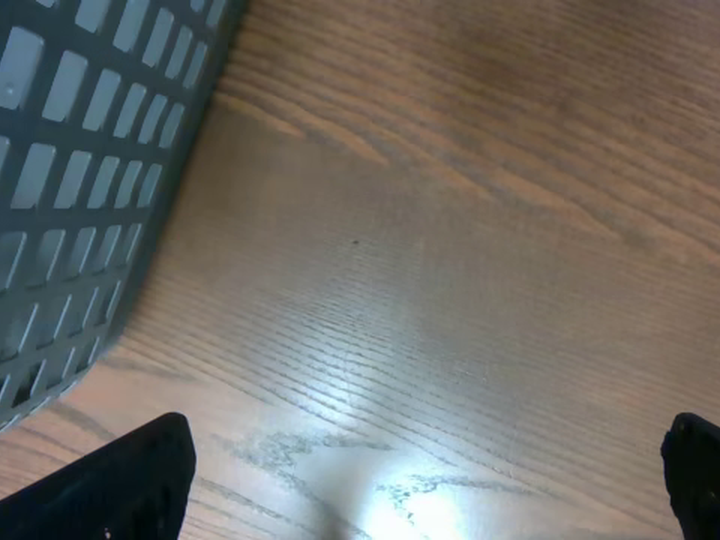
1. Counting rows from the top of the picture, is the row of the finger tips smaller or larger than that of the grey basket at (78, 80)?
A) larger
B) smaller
A) larger
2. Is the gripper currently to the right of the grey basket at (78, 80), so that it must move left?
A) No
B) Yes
B) Yes
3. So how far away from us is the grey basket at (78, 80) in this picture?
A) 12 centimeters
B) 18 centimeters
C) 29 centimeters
B) 18 centimeters
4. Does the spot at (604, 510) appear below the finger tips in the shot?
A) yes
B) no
A) yes
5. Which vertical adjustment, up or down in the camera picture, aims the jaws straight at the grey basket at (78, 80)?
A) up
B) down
A) up
